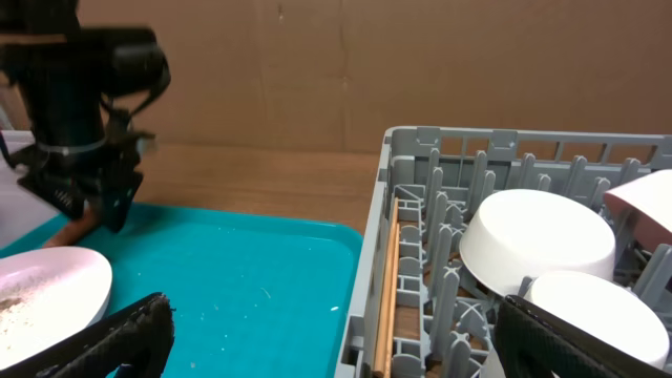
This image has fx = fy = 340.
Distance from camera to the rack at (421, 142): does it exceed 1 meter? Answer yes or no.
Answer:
No.
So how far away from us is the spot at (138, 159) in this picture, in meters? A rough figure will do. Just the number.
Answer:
0.39
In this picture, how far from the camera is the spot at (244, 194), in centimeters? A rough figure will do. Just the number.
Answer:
51
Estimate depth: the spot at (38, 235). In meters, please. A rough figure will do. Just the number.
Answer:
0.42
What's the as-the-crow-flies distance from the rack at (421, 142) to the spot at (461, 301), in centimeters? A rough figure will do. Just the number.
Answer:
23
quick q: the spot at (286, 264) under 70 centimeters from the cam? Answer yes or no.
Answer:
Yes.
